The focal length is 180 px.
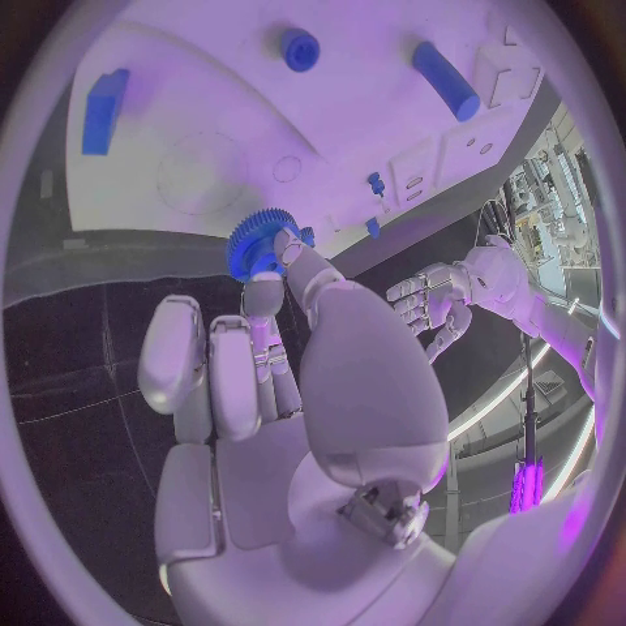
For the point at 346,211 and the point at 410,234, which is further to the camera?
the point at 410,234

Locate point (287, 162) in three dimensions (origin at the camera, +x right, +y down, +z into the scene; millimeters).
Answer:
(-15, -91, 114)

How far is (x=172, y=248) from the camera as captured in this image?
0.158 metres

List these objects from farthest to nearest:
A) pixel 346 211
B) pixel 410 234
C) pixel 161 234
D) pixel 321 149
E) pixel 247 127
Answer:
pixel 410 234 → pixel 346 211 → pixel 161 234 → pixel 321 149 → pixel 247 127

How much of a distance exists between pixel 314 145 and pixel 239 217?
9.0cm

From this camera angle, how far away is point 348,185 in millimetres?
169

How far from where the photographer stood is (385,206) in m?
0.213

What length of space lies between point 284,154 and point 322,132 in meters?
0.032

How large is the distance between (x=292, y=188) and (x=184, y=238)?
0.122m

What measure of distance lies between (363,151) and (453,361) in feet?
4.227

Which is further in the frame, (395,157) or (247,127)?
(395,157)

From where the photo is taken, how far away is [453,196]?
0.864 ft

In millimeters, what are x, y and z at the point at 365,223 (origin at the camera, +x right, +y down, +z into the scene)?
(100, -122, 278)

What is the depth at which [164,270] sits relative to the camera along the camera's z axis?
0.180 meters

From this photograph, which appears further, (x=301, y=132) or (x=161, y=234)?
(x=161, y=234)

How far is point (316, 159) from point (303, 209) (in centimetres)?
6.2

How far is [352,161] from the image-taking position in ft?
0.438

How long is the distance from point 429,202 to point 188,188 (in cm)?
38.1

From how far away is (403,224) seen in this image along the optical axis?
13.67 inches

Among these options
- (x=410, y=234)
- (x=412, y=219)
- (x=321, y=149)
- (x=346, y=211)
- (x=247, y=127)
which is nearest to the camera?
(x=247, y=127)

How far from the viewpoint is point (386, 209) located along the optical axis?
0.698 ft

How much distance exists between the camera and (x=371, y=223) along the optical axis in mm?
265

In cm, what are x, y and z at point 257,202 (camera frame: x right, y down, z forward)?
(-4.5, -7.9, 14.4)
